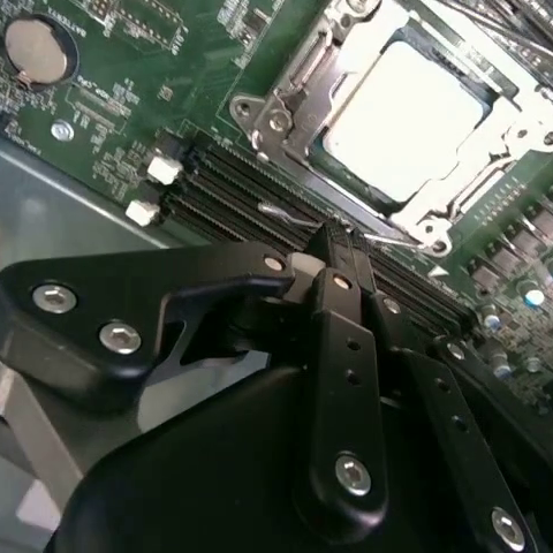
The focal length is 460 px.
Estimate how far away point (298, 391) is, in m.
0.082
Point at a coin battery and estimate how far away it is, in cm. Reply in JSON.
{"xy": [36, 53], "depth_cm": 14.9}
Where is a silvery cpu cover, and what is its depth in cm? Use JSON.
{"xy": [275, 122], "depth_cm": 15.9}
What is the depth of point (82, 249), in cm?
17.4
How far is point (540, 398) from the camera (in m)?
0.233
